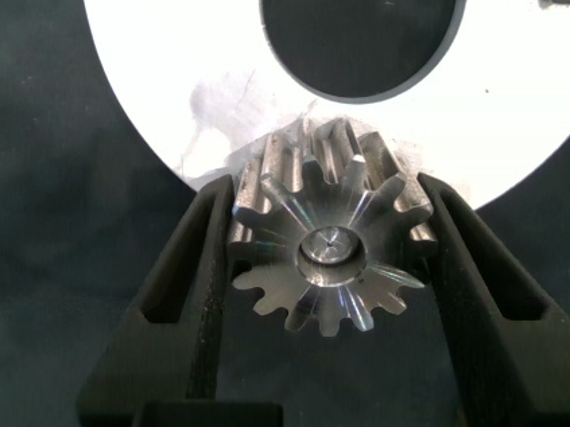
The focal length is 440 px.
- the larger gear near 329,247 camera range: 107 mm.
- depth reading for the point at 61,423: 191 mm.
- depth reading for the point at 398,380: 174 mm.
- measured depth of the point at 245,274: 106 mm.
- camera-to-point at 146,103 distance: 121 mm.
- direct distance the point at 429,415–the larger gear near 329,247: 118 mm.
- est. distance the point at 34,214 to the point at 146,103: 59 mm.
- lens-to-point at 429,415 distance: 183 mm.
